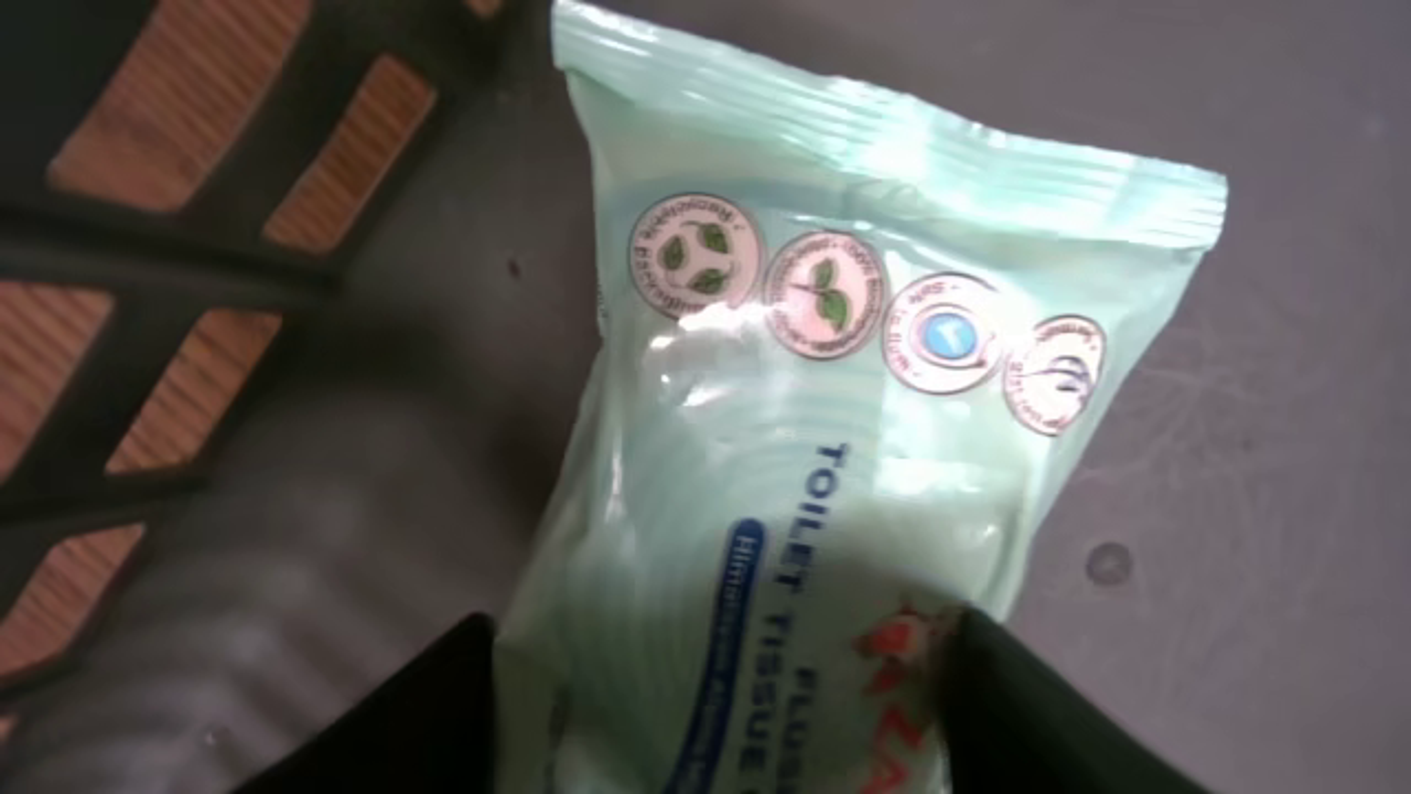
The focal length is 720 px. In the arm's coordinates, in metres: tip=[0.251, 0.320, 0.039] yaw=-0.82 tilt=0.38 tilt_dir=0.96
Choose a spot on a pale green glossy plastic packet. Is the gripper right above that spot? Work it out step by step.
Pale green glossy plastic packet: at (894, 274)
Going straight down, the gripper lands at: (701, 653)
Gap right in the picture ≈ 0.022 m
Gap up in the picture ≈ 0.050 m
Picture right, in the arm's axes = (cos(yaw), sin(yaw)) = (cos(-0.82), sin(-0.82)) = (0.682, -0.731)
Picture up, in the arm's axes = (-sin(yaw), cos(yaw)) = (0.731, 0.682)
Move = gap right * picture right + gap up * picture up = 0.022 * (0.682, -0.731) + 0.050 * (0.731, 0.682) = (0.052, 0.018) m
New position = tip + move = (0.251, 0.320) + (0.052, 0.018) = (0.303, 0.338) m
Length of the move = sqrt(0.052^2 + 0.018^2) = 0.055 m
Lined up (within 0.02 m)? 0.055 >= 0.02, so no
